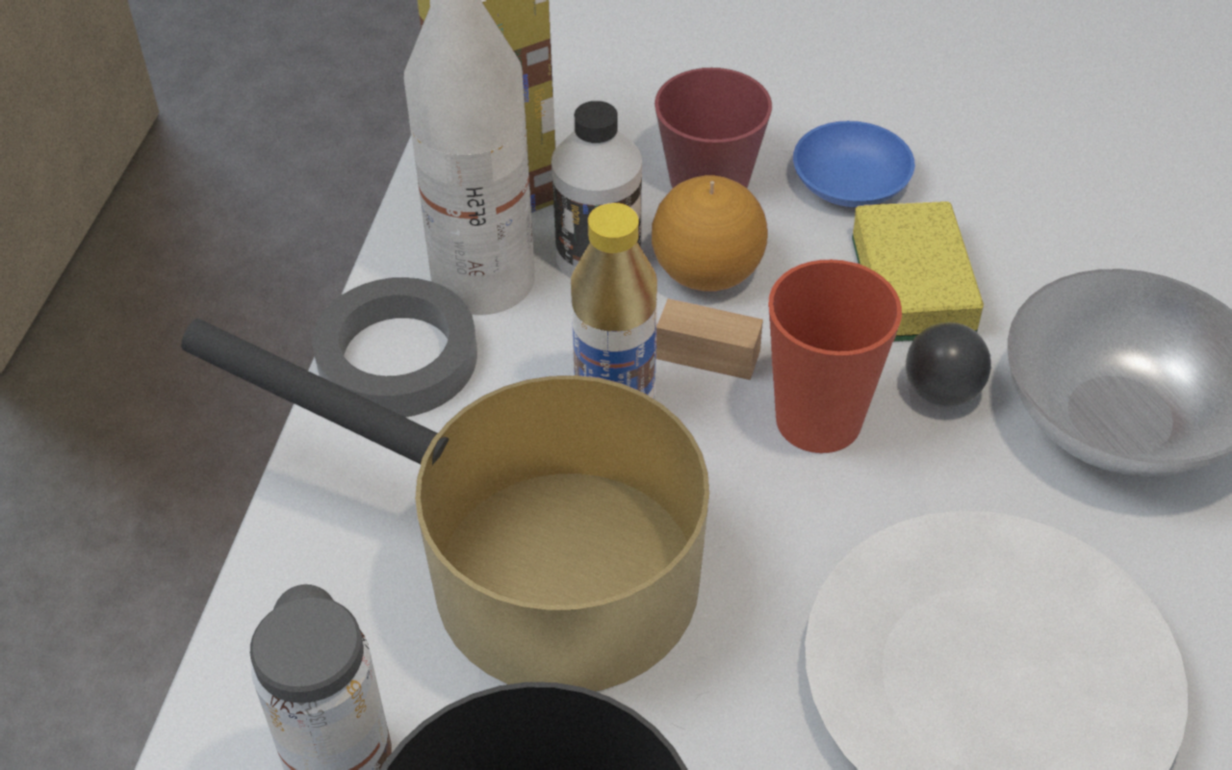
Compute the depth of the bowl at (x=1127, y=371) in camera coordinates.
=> 42.6 inches
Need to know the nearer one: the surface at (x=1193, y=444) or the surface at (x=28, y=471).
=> the surface at (x=1193, y=444)
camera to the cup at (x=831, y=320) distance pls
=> 40.8 inches
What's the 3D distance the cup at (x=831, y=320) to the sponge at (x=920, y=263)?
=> 4.6 inches
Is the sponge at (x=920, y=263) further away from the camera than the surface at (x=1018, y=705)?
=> yes
